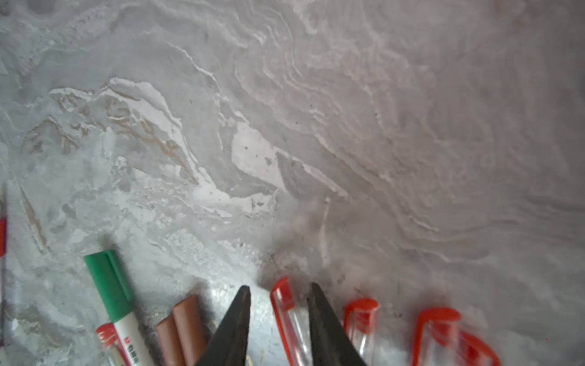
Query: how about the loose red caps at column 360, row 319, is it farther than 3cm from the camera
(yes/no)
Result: yes
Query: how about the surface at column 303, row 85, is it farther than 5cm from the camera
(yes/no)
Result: yes
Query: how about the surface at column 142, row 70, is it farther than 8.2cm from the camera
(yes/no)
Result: yes
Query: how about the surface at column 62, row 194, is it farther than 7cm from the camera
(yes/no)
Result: yes
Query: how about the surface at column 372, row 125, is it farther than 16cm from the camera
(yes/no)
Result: no
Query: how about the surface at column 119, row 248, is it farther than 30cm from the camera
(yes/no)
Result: no
